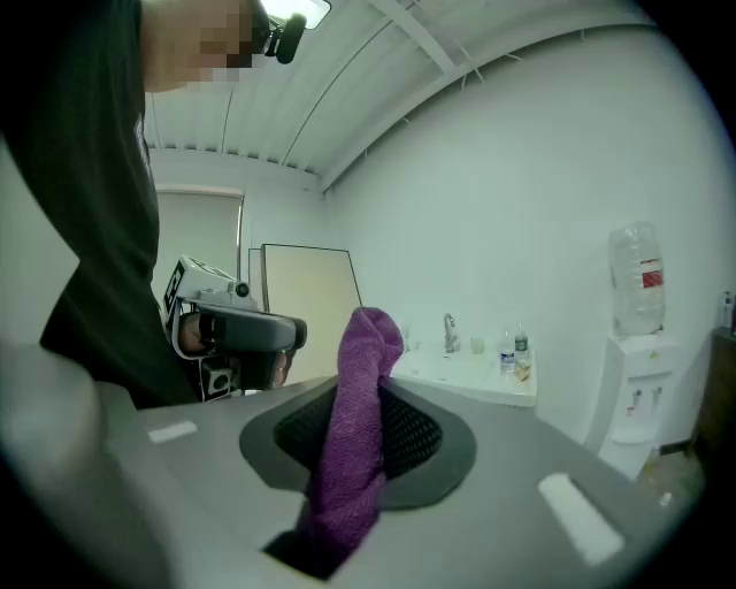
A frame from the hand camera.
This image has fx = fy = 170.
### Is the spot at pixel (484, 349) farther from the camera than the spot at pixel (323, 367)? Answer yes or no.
No

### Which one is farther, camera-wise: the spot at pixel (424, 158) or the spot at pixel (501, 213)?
Depth comparison of the spot at pixel (424, 158) and the spot at pixel (501, 213): the farther is the spot at pixel (424, 158).

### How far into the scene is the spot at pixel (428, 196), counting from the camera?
The distance between the lens and the spot at pixel (428, 196) is 46.3in.

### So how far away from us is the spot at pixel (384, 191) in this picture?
In camera coordinates, the spot at pixel (384, 191) has a depth of 58.4in.

